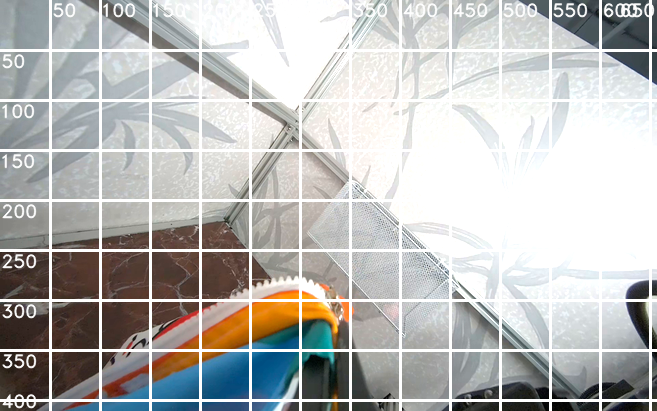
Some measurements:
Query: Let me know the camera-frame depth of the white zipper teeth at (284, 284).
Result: 4.1 inches
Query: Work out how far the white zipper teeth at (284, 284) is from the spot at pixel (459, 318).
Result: 27.0 inches
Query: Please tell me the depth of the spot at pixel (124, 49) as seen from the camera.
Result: 12.7 inches
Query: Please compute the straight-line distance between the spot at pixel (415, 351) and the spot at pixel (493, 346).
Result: 7.7 inches
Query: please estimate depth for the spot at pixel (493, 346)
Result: 23.7 inches
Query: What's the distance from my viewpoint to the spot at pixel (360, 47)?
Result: 26.7 inches
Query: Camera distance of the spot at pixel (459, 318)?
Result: 24.4 inches
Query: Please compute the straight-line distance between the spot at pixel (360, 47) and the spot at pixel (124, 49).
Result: 22.4 inches
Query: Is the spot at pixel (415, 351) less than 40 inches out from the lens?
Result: yes
